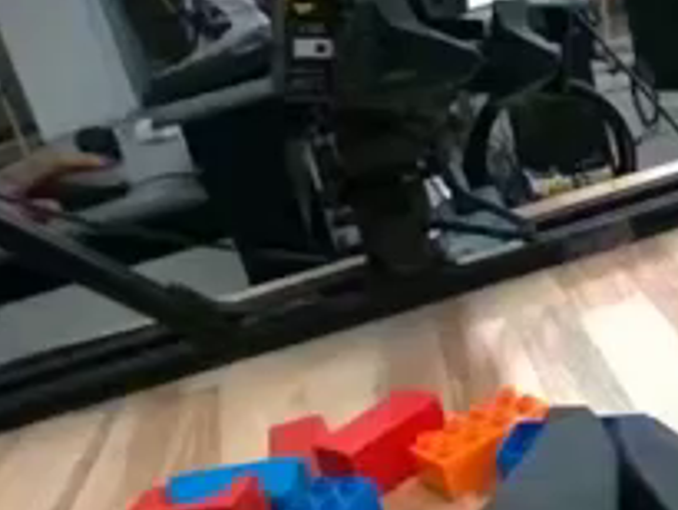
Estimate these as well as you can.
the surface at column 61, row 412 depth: 793 millimetres
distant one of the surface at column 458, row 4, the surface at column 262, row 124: The surface at column 262, row 124
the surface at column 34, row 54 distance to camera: 5082 millimetres
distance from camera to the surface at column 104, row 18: 4980 millimetres
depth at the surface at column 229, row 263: 1149 millimetres
